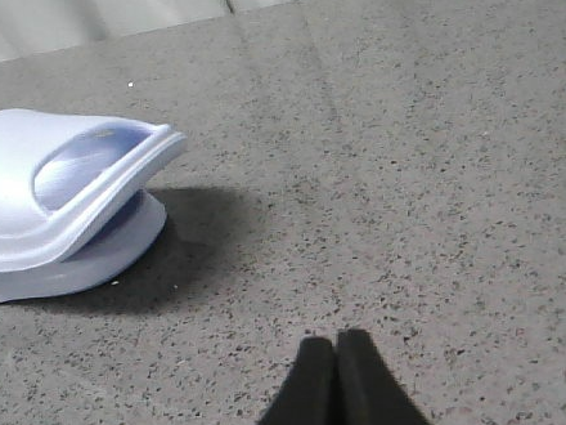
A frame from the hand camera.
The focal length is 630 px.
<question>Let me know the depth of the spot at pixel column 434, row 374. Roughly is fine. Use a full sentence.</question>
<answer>The z-distance from the camera to the spot at pixel column 434, row 374 is 0.23 m.</answer>
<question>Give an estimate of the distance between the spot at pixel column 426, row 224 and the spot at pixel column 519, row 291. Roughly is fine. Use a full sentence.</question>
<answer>The spot at pixel column 519, row 291 lies at a distance from the spot at pixel column 426, row 224 of about 0.06 m.</answer>
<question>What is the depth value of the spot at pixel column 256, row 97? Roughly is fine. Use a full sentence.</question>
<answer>The spot at pixel column 256, row 97 lies at roughly 0.47 m from the camera.</answer>
